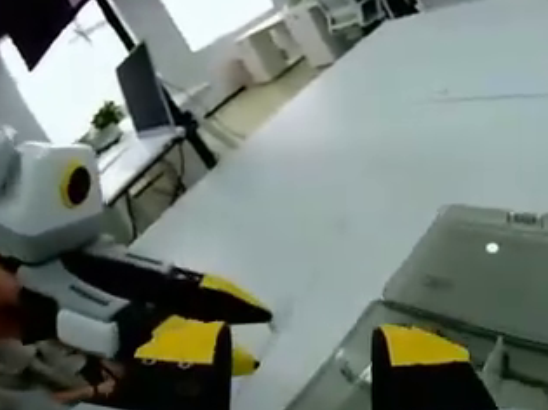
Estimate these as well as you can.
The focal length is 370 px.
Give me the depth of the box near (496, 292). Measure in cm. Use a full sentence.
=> The z-distance from the camera to the box near (496, 292) is 22.6 centimeters.
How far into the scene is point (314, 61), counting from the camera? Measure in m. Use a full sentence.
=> The distance between the lens and point (314, 61) is 3.919 meters.
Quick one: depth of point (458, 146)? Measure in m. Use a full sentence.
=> The depth of point (458, 146) is 0.417 meters.
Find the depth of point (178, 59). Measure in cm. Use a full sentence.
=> The camera sees point (178, 59) at a depth of 465.7 centimeters.
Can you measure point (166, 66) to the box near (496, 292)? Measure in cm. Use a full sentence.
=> The straight-line distance between point (166, 66) and the box near (496, 292) is 505.2 centimeters.
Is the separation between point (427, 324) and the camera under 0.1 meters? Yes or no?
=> No.
